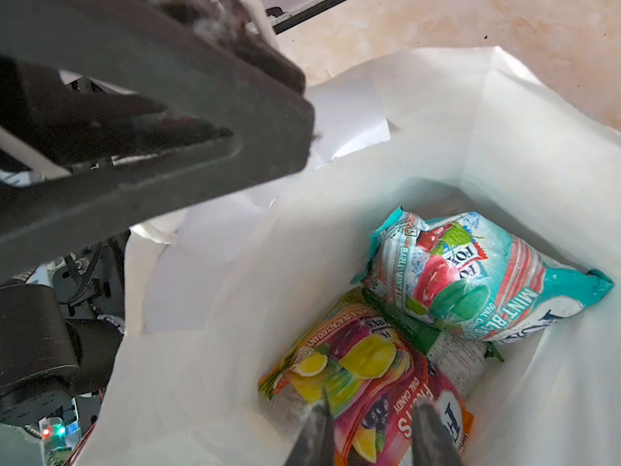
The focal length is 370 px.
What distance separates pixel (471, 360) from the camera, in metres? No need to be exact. 0.31 m
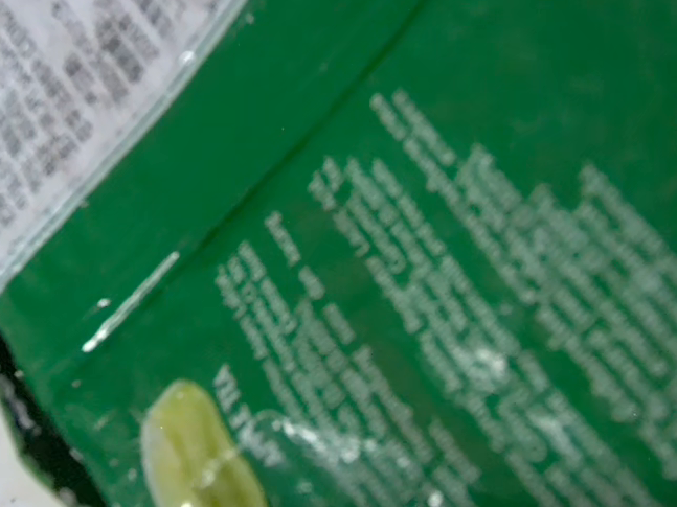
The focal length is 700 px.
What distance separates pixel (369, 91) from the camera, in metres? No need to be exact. 0.06 m
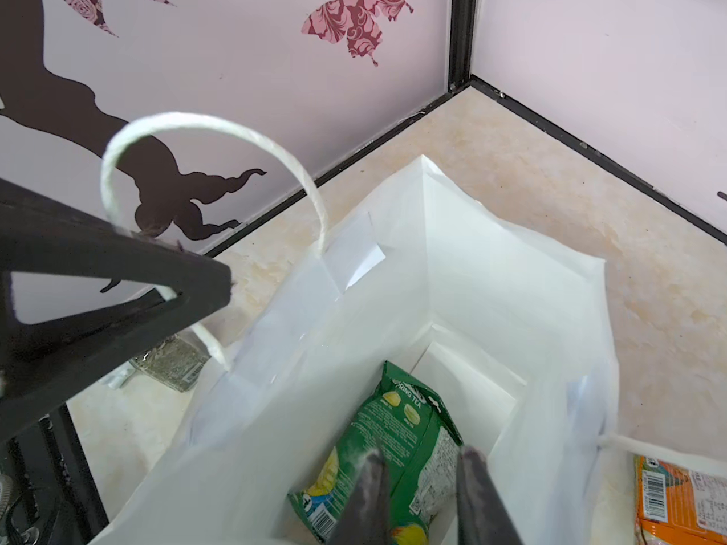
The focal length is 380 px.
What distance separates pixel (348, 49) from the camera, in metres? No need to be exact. 0.55 m
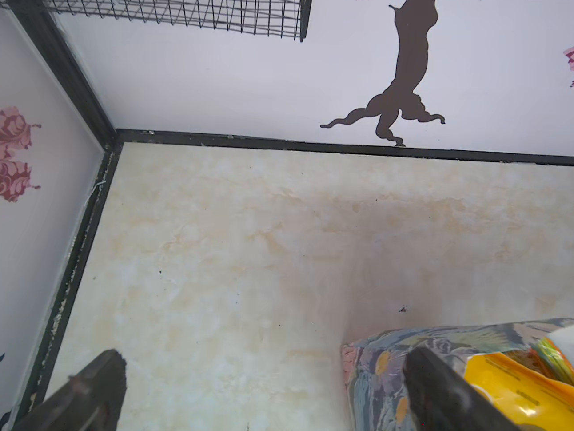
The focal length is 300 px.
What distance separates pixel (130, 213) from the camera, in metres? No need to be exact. 0.53 m
